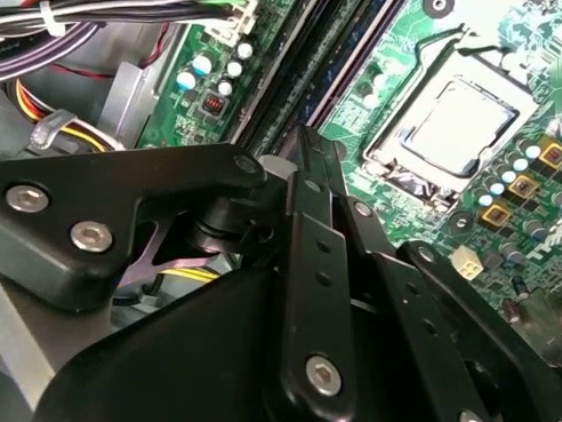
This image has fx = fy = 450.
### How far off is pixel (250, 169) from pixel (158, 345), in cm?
5.9 centimeters.

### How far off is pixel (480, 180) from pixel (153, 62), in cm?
16.0 centimeters.

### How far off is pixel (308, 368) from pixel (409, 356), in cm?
2.2 centimeters.

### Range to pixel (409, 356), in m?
0.077 meters.

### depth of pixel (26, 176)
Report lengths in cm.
7.6 centimeters.

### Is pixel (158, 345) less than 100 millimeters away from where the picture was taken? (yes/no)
Yes.

